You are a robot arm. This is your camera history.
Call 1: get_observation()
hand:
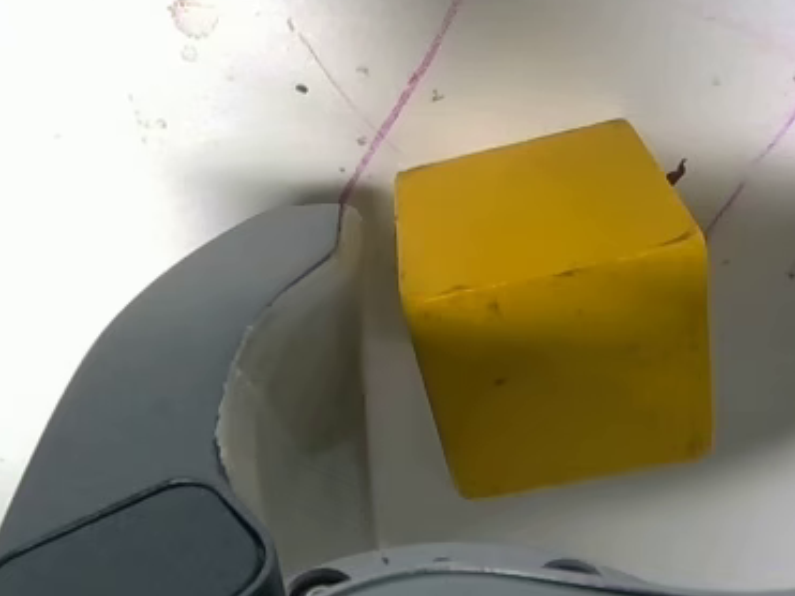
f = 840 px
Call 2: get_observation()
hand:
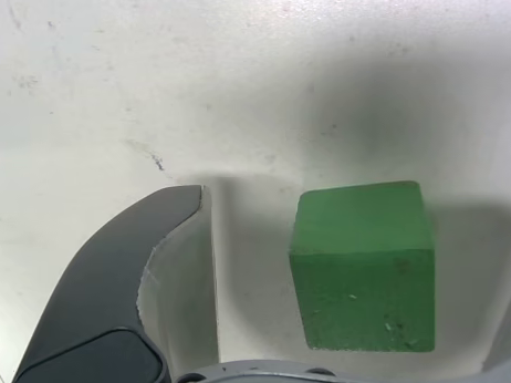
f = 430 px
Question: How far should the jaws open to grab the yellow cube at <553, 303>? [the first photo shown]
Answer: Approximately 0.040 m.

